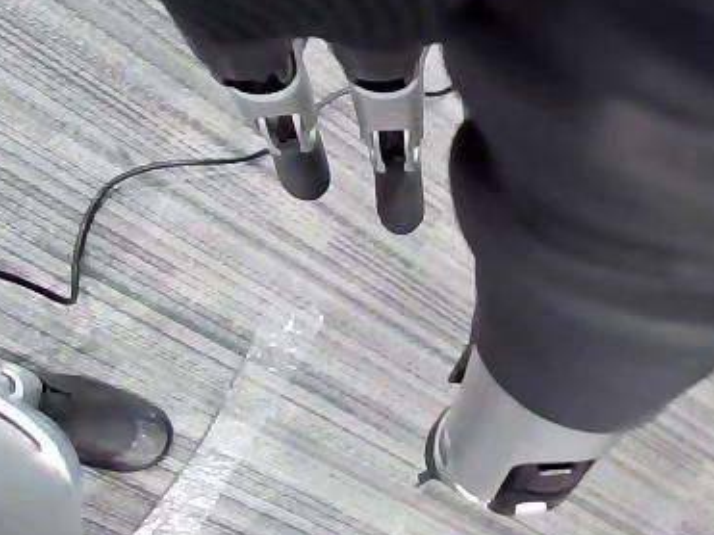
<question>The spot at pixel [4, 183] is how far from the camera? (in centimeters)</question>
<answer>63.3 centimeters.</answer>
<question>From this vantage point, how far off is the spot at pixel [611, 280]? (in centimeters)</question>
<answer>5.9 centimeters.</answer>
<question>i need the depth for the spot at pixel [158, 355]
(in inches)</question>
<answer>24.1 inches.</answer>
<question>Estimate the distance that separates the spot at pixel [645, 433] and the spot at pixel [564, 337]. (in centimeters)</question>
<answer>74.5 centimeters.</answer>
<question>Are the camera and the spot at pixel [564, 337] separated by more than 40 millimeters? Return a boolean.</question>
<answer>True</answer>
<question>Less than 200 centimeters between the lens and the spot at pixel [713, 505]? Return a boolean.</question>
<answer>True</answer>
